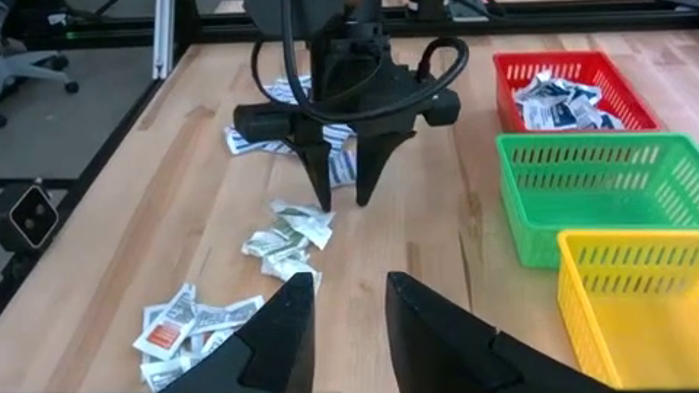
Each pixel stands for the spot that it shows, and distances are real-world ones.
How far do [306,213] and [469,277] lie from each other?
150 mm

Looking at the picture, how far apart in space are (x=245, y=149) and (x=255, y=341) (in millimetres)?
452

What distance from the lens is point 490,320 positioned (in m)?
0.339

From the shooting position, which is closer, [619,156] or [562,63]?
[619,156]

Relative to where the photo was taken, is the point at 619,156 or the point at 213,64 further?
the point at 213,64

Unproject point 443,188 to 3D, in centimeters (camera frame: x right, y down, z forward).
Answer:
(8.6, -0.7, 44.8)

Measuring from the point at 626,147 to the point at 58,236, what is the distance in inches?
19.70

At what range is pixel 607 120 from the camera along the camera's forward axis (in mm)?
448

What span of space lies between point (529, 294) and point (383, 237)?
0.120 metres

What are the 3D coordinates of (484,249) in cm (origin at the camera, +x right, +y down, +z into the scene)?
(10.8, 4.3, 39.0)

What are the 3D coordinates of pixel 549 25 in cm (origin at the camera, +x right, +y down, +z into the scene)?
(27.9, -23.9, 69.5)

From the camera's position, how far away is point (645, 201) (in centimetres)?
42.1

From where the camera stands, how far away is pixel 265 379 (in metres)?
0.059

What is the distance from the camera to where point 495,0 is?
2.400 ft

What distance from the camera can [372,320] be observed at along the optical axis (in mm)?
340

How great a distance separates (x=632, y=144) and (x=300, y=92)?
0.926 ft

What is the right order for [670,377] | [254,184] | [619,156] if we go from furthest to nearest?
[254,184], [619,156], [670,377]

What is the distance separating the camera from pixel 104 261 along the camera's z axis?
0.389 m

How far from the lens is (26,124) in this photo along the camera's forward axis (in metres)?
2.222

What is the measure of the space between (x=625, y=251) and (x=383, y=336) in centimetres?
17.0

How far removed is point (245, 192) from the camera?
1.486 ft

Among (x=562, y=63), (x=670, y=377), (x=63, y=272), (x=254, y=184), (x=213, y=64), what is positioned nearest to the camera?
(x=670, y=377)

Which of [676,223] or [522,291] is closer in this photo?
[522,291]
